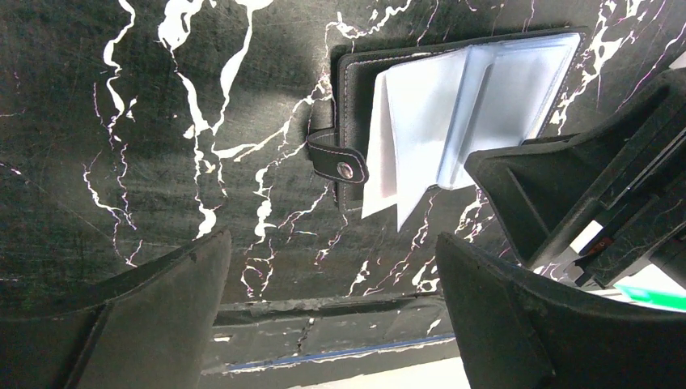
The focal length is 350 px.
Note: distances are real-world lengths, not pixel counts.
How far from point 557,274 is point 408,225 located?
0.264 meters

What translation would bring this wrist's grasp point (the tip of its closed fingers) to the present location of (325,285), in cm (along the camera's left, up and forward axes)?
(0.7, -5.4, 13.8)

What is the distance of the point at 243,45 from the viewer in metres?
0.156

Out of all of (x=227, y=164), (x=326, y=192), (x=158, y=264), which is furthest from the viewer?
(x=326, y=192)

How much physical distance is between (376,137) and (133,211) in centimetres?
13.6

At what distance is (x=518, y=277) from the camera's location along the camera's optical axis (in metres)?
0.093

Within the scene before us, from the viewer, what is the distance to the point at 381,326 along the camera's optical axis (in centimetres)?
36.7

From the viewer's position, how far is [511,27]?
0.195 m

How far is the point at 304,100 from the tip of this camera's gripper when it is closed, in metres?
0.077

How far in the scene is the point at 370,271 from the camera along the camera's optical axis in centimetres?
29.5

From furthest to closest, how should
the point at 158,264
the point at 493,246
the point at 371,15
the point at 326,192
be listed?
the point at 493,246 → the point at 326,192 → the point at 371,15 → the point at 158,264

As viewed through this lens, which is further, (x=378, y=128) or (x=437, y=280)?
(x=437, y=280)

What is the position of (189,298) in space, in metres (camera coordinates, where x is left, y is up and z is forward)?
(0.046, -0.032, 0.109)

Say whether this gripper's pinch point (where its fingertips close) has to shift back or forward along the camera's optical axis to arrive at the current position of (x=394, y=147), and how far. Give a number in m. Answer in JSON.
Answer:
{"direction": "forward", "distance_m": 0.042}

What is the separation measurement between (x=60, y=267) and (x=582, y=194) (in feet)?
0.893

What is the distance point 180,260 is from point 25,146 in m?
0.108

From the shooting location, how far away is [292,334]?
1.053ft

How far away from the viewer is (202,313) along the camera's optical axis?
120mm

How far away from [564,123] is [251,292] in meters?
0.268

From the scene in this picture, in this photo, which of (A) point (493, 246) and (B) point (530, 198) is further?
(A) point (493, 246)

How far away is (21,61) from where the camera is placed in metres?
0.133

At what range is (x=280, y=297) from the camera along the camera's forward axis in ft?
0.908

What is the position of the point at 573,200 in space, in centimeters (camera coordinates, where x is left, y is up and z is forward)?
(-10.9, -0.1, 16.0)

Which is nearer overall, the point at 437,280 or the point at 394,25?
the point at 394,25

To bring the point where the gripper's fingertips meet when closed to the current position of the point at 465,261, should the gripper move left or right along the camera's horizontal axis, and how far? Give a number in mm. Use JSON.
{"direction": "right", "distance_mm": 45}

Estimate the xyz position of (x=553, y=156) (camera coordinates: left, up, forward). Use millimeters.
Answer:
(-103, 20, 165)

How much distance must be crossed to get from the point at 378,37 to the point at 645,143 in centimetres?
11.9
